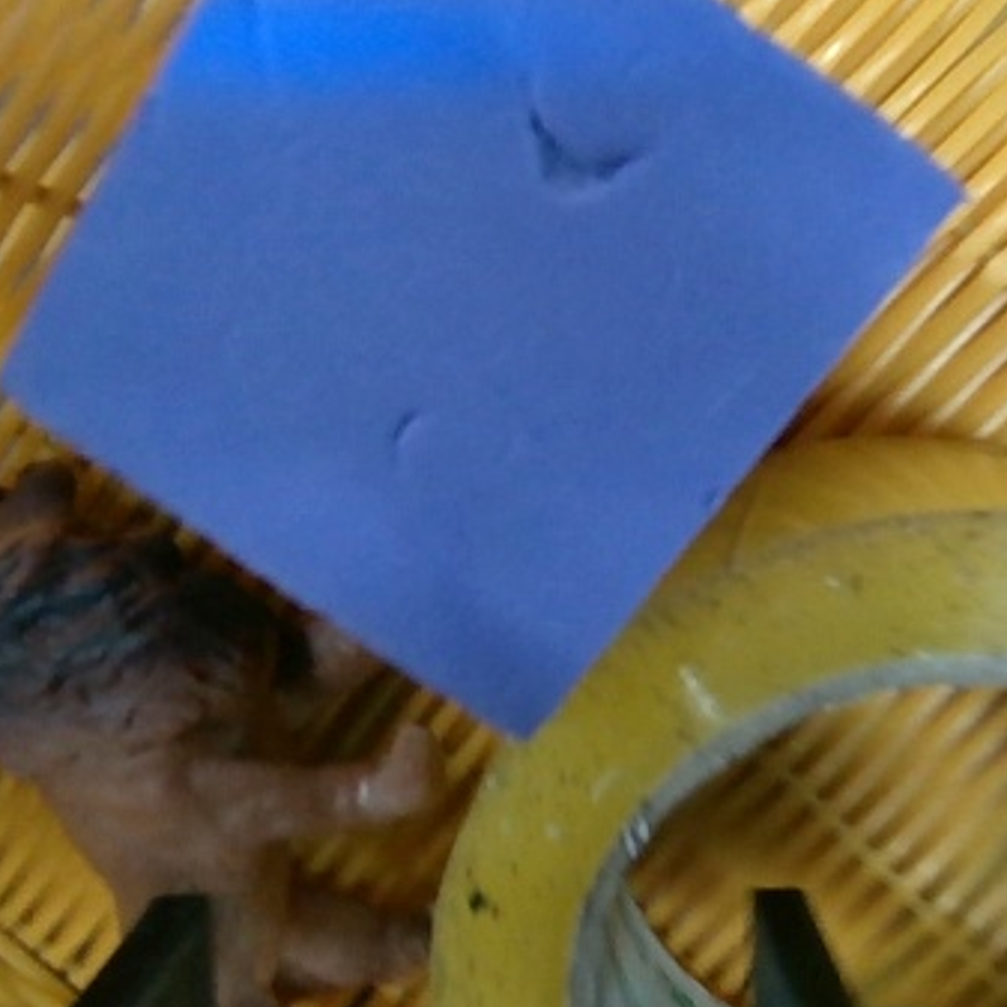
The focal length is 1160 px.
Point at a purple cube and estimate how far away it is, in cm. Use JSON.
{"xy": [464, 357], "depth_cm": 9.0}
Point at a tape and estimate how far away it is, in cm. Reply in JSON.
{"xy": [548, 832], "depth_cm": 12.0}
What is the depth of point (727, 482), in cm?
9.1
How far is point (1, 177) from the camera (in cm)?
13.3
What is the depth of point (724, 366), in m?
0.089
